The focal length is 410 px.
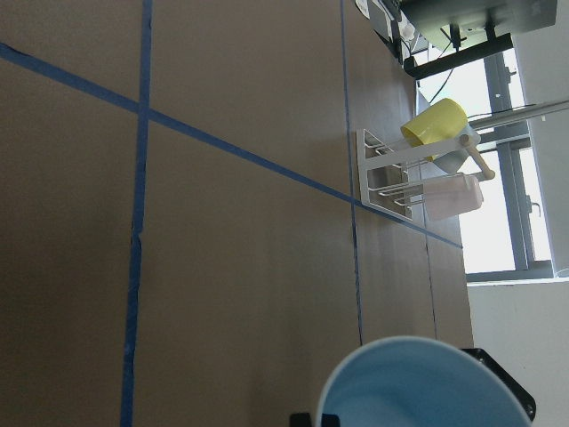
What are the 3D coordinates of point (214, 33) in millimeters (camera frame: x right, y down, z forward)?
(-72, -188, 427)

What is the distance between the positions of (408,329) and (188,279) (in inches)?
22.25

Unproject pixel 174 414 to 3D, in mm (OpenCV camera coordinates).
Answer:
(-85, 153, 319)

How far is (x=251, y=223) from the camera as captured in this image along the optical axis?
1.415 feet

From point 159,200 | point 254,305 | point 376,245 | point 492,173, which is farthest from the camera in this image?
point 492,173

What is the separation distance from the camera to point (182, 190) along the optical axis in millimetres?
359

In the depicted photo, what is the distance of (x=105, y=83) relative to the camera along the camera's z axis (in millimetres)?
310

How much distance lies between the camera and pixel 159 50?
0.360 m

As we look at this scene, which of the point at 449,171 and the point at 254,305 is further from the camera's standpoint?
the point at 449,171

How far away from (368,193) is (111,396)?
49.7 cm

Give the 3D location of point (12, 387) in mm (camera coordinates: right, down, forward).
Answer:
(-154, 97, 231)

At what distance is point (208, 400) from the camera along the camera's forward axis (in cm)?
34.9

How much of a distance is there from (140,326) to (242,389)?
5.20 inches

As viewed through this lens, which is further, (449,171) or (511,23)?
(511,23)

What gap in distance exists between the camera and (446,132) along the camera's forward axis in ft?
2.113

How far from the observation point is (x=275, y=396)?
1.393 feet

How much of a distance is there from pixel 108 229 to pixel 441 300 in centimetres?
89.9

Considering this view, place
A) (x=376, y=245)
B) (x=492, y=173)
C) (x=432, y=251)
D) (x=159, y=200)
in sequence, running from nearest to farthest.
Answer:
(x=159, y=200) → (x=376, y=245) → (x=492, y=173) → (x=432, y=251)

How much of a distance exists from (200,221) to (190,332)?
0.095 meters

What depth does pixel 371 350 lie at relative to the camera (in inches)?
8.92

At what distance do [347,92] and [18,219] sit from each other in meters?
0.564

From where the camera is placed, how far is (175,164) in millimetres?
356

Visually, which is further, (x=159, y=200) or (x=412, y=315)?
(x=412, y=315)
